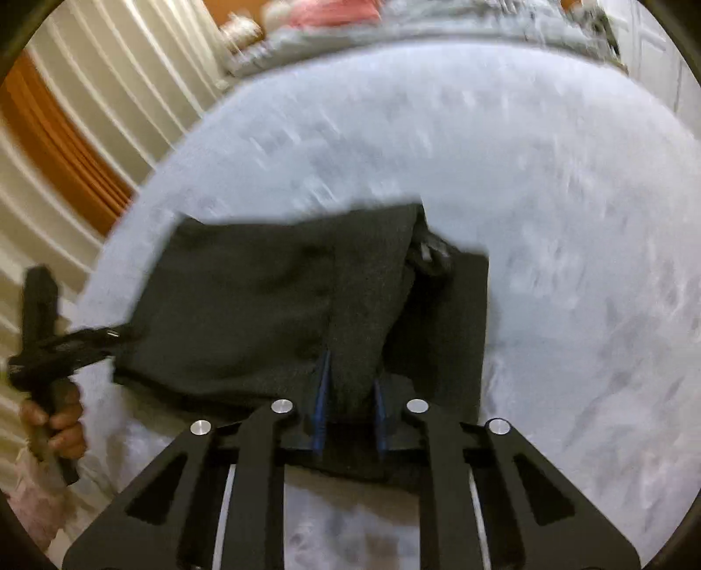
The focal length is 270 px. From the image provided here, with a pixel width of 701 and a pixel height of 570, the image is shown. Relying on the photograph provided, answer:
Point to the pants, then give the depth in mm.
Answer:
(263, 298), 210 mm

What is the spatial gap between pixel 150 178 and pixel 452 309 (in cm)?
84.1

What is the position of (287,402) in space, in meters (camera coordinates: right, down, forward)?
(-0.021, 0.037, 0.081)

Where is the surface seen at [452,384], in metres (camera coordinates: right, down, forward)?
(0.056, 0.052, 0.132)

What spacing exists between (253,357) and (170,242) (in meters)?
0.251

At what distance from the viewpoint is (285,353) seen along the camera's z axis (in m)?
0.178

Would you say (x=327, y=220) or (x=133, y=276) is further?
(x=133, y=276)

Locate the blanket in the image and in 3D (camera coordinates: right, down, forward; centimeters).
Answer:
[570, 219], at (17.9, -5.6, 15.9)

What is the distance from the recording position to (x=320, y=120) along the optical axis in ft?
1.180

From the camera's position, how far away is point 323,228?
22.1cm

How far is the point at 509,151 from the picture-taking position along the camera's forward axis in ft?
0.697

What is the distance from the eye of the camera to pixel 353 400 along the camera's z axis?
107 millimetres

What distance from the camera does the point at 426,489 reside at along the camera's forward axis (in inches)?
2.01

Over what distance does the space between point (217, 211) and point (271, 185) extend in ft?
0.276

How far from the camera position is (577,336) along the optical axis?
0.403 feet

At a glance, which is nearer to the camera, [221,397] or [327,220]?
[221,397]

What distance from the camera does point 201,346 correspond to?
0.203m

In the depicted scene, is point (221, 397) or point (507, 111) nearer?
point (221, 397)

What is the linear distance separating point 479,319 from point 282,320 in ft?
0.438
